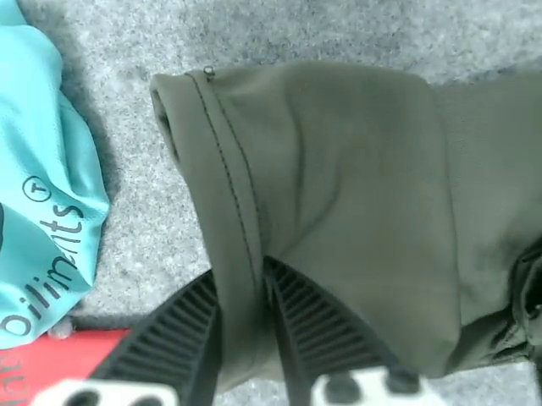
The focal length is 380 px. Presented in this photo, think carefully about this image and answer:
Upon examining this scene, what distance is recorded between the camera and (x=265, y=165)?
0.135 m

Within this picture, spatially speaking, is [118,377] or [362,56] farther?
[362,56]

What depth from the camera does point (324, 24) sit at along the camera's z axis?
0.537 feet

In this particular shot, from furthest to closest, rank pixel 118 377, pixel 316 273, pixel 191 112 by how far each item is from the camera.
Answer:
pixel 316 273, pixel 191 112, pixel 118 377

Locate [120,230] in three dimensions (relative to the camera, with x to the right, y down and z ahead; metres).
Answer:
(-0.075, 0.016, 0.204)

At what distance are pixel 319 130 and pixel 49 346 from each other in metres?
0.189

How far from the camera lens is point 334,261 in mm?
159

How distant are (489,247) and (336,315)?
106 mm

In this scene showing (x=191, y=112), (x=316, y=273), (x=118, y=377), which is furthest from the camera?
(x=316, y=273)

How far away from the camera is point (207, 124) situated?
11.2 centimetres

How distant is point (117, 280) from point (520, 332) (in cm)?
20.7

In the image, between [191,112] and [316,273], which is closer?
[191,112]

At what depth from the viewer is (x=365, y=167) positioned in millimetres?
145

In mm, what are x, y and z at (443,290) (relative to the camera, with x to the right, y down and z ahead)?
(78, 39, 167)

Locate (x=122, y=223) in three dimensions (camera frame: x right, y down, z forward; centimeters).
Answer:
(-7.3, 1.2, 20.2)

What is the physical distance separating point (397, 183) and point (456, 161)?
26mm

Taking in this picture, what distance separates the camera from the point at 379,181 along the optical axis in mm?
147

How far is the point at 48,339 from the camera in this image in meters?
0.214

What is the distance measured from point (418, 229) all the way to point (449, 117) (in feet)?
0.146

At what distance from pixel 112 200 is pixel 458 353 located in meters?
0.186

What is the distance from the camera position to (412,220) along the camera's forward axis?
0.153 metres

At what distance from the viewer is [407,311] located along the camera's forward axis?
17.2cm
